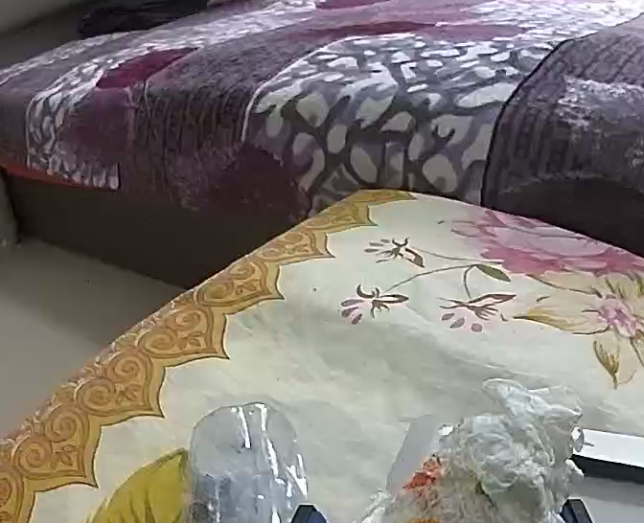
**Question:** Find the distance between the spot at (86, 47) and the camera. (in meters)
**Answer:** The distance from the camera to the spot at (86, 47) is 1.320 m.

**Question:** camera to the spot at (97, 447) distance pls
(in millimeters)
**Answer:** The camera is separated from the spot at (97, 447) by 329 mm.

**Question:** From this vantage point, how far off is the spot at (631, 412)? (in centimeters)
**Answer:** Looking through the camera, the spot at (631, 412) is about 27.6 cm away.

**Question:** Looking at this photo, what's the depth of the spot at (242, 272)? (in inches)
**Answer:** The camera sees the spot at (242, 272) at a depth of 18.1 in.

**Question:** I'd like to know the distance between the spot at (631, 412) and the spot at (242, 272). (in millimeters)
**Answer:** The straight-line distance between the spot at (631, 412) and the spot at (242, 272) is 299 mm.

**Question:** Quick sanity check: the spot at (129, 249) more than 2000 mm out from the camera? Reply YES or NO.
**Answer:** NO.

